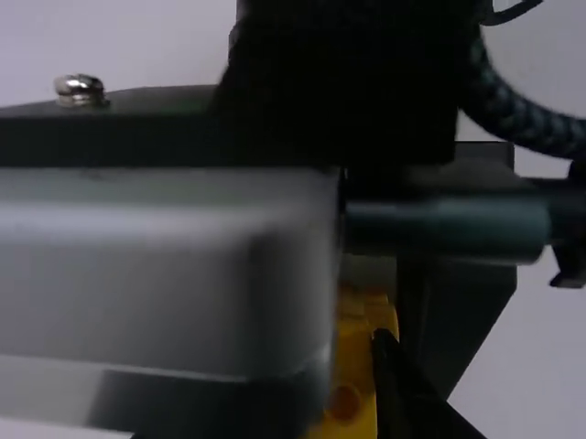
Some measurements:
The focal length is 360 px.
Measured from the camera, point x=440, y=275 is 7.9 cm away.
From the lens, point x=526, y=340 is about 13.7 cm away.
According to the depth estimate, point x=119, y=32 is 20.5 cm from the camera.
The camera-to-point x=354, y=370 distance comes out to 8.7 cm.
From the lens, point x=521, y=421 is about 12.7 cm away.
